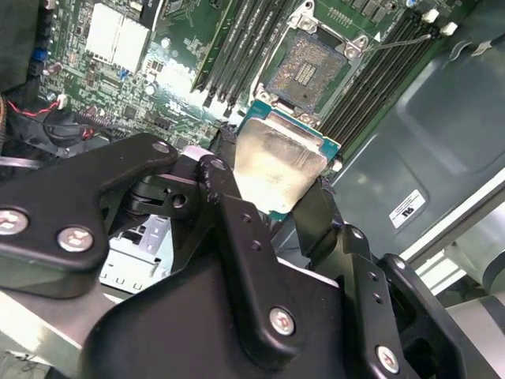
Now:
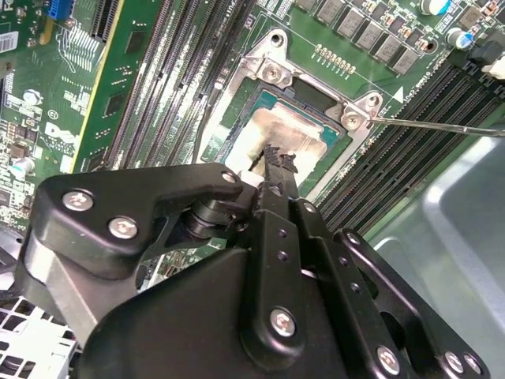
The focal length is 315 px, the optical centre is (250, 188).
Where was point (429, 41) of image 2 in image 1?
[393, 4]
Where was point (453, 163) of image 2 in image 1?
[412, 81]
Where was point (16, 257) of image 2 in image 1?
hidden
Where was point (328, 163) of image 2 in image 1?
[337, 82]
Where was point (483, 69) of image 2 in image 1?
[422, 18]
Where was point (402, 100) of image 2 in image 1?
[379, 40]
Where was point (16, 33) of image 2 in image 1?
[181, 1]
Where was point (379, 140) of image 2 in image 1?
[367, 66]
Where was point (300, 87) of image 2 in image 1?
[320, 33]
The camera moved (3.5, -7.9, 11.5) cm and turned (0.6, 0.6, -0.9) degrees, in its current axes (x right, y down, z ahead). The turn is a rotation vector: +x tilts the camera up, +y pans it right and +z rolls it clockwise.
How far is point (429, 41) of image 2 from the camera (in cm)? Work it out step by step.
Same point in image 1: (393, 4)
Lens distortion: small
Without the rotation = (393, 4) rotated by (-0.6, -0.6, 0.9) degrees = (391, 11)
Shift in x = 391 - 429 = -38 px
Pixels from centre = 391 - 250 = 141 px
Depth = (focal length × move right - pixels from centre × move ahead) / shift = (315 × 3.5 - 141 × 11.5) / (-38) = (1102.5 - 1621.5) / (-38) = -519 / (-38) = 13.7 cm
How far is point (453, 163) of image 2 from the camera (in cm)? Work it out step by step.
Same point in image 1: (412, 81)
Lens distortion: small
Without the rotation = (412, 81) rotated by (-0.6, -0.6, 0.9) degrees = (409, 88)
Shift in y = 88 - 163 = -75 px
Pixels from centre = 88 - 188 = -100 px
Depth = (focal length × move down - pixels from centre × move ahead) / shift = (315 × (-7.9) - (-100) × 11.5) / (-75) = (-2488.5 - (-1150)) / (-75) = -1338.5 / (-75) = 17.8 cm
